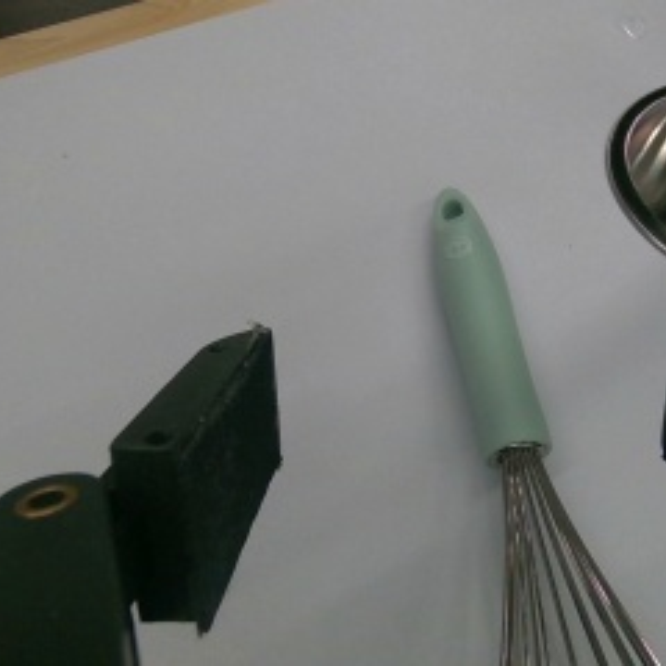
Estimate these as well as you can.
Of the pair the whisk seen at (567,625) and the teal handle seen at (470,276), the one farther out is the teal handle.
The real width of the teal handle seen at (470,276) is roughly 2.3 cm.
